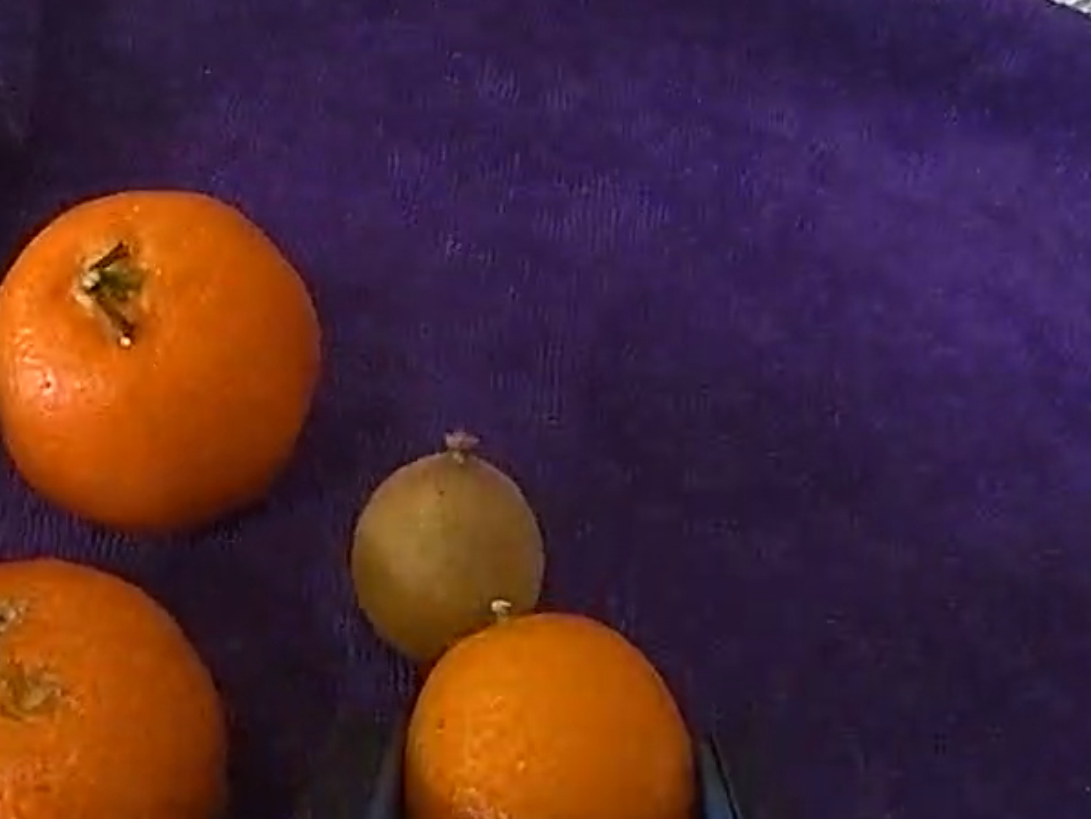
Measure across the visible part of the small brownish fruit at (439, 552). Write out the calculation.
Actual span: about 2.3 cm
Endpoints: (355, 598), (528, 505)
Apparent span = sqrt((528 - 355)^2 + (598 - 505)^2) = 196 px
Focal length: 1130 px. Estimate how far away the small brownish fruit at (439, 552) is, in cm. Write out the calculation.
Depth = focal length * actual span / apparent span = 1130 * 2.3 / 196 = 13.3 cm
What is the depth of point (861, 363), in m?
0.182
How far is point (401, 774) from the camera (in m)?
0.110
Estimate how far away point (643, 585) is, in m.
0.153
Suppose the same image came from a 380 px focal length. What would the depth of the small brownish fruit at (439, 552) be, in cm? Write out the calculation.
Depth = focal length * actual span / apparent span = 380 * 2.3 / 196 = 4.5 cm
